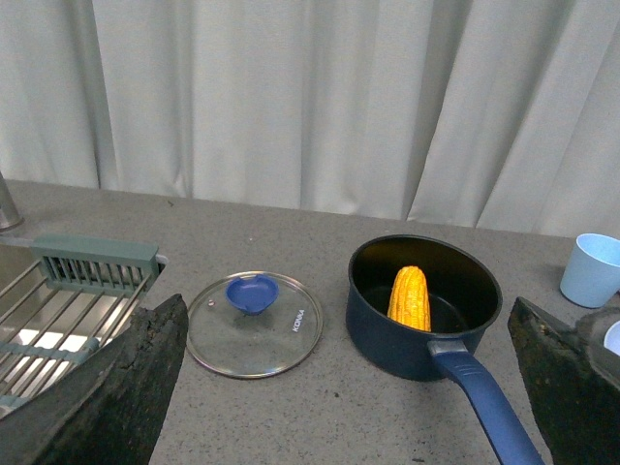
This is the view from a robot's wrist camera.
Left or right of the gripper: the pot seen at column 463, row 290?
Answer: Right, judging by the image.
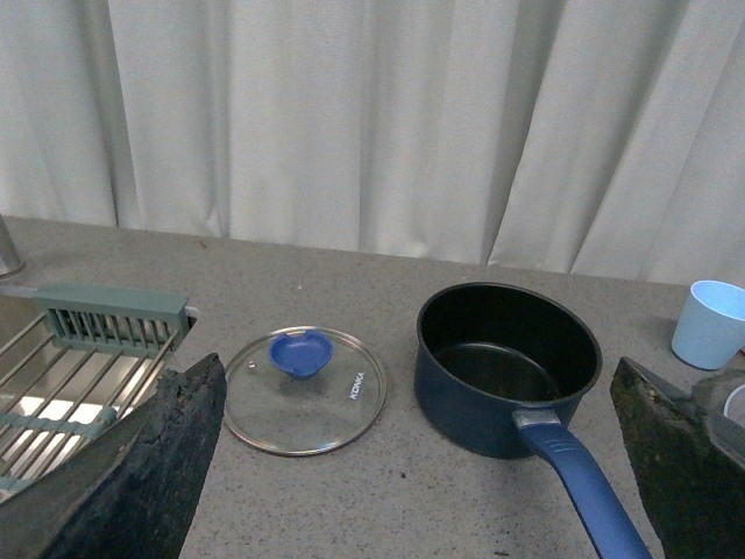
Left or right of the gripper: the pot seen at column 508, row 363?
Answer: Right, judging by the image.
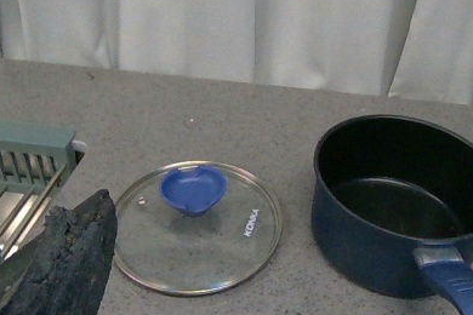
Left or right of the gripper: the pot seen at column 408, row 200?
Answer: Right, judging by the image.
